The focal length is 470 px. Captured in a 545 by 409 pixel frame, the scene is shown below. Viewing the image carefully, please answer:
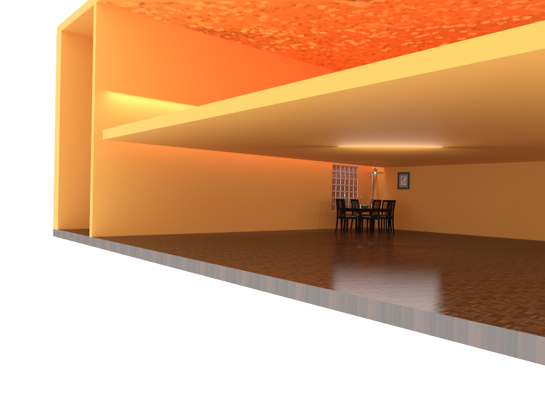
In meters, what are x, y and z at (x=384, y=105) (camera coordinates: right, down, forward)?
(1.09, -0.97, 4.63)

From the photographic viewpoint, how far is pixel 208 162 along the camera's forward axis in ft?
33.0

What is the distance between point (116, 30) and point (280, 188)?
4.95 m

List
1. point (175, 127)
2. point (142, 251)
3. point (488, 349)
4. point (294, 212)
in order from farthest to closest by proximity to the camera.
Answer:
point (294, 212)
point (142, 251)
point (175, 127)
point (488, 349)

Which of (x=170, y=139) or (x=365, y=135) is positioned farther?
(x=170, y=139)

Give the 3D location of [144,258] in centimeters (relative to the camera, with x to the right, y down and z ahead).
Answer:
(-186, 79, 686)

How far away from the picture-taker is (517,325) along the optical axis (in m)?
3.06

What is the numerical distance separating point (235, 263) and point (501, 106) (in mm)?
3274

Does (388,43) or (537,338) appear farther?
(388,43)

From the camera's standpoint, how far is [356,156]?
1020 centimetres

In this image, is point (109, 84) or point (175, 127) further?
point (109, 84)

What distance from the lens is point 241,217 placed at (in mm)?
10645

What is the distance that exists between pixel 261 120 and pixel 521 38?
3.22m

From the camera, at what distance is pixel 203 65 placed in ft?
32.5

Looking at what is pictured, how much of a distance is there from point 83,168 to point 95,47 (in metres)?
2.91

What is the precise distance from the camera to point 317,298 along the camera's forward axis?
13.8 feet

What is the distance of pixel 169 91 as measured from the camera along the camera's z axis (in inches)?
370

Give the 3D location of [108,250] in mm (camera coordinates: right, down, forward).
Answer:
(-2732, 760, 7880)

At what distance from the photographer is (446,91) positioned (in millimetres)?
3961

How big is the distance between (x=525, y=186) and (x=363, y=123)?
6.52 meters

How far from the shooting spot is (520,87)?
149 inches

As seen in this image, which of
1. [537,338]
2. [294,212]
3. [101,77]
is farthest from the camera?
[294,212]

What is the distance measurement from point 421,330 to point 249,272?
2.04 m
